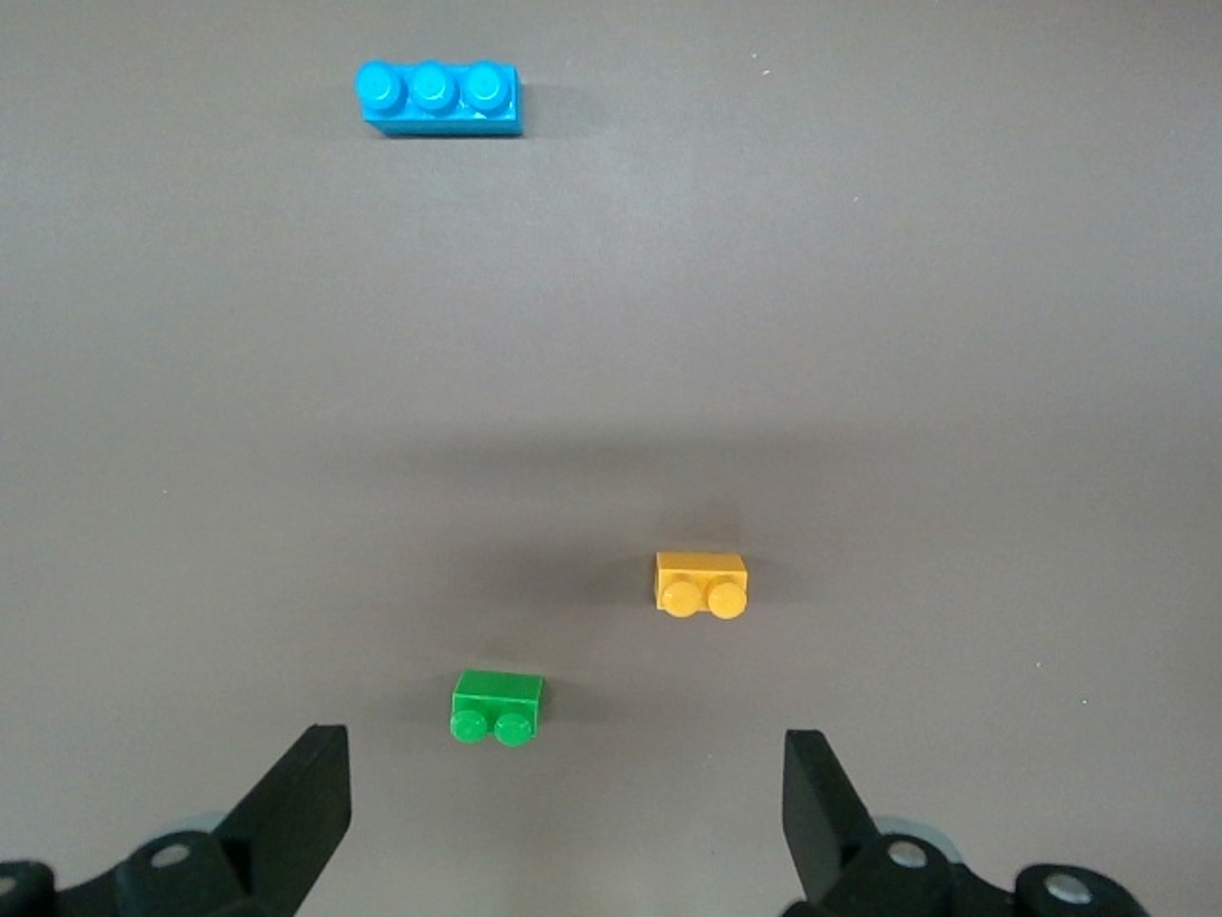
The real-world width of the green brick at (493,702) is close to 0.045m.
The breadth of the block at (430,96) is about 0.043m.
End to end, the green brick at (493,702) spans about 0.063m.
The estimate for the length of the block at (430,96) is 0.096m.
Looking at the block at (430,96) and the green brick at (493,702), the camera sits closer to the block.
